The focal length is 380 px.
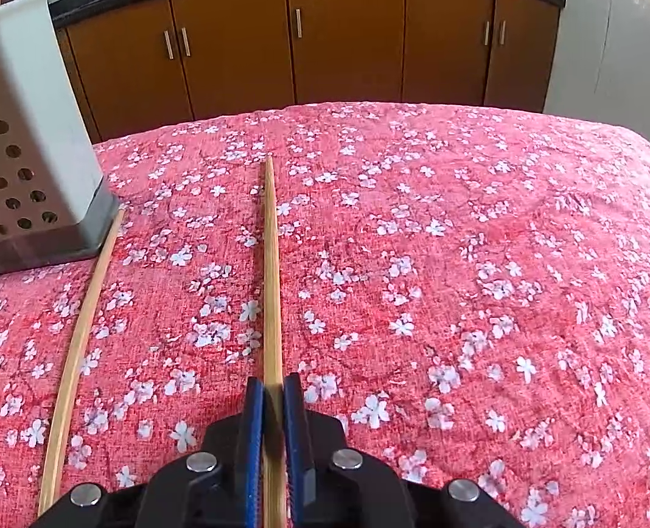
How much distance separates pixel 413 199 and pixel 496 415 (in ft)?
0.430

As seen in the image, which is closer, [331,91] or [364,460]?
[364,460]

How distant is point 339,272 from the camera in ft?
0.560

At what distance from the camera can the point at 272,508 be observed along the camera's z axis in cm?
9.7

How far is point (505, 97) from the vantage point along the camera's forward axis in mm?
1425

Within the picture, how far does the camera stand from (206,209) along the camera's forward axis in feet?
0.671

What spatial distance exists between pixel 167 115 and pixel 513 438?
4.709 ft

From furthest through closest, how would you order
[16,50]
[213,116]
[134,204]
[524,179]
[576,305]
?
[213,116], [524,179], [134,204], [576,305], [16,50]

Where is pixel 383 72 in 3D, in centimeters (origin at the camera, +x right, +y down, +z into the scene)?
(24.2, -73.0, 129.2)

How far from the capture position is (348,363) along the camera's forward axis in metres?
0.137

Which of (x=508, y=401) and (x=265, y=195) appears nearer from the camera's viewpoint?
(x=508, y=401)

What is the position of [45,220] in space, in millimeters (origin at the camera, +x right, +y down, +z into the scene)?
(-146, -27, 159)

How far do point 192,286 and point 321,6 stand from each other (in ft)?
4.202

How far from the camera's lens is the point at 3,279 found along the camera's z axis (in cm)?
16.7

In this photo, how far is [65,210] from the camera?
15.9 centimetres

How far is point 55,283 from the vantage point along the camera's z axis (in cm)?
16.3

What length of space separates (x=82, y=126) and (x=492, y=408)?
24.0cm

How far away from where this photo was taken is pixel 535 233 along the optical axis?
198 millimetres

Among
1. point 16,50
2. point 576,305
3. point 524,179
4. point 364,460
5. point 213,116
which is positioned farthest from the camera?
point 213,116

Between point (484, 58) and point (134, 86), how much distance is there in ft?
4.446

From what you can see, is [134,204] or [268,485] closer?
[268,485]

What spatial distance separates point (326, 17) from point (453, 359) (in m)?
1.320

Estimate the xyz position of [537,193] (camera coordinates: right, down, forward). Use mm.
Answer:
(150, -51, 231)
